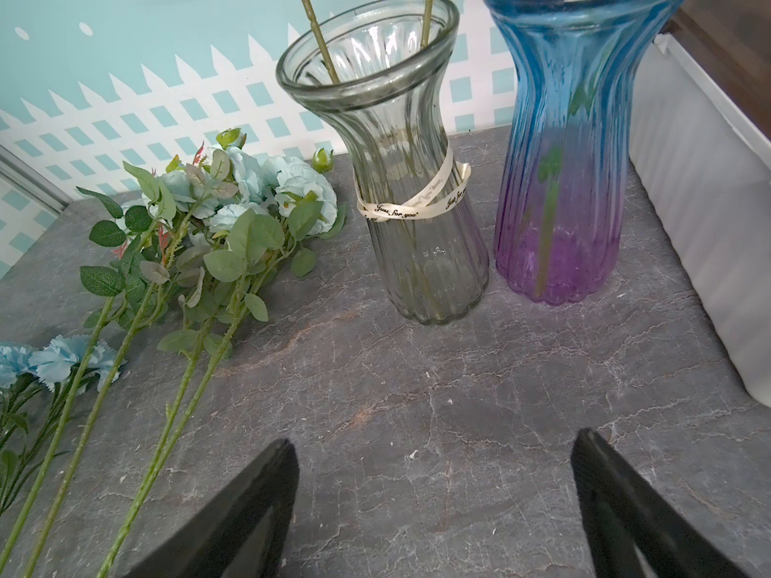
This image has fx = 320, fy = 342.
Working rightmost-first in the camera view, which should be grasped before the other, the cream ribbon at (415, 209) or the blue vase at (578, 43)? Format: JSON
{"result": "the blue vase"}
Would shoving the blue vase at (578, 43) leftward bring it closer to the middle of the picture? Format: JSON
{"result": "yes"}
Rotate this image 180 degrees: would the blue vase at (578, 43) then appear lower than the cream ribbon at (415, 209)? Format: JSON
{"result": "yes"}
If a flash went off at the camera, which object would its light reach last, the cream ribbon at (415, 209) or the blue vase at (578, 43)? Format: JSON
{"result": "the cream ribbon"}
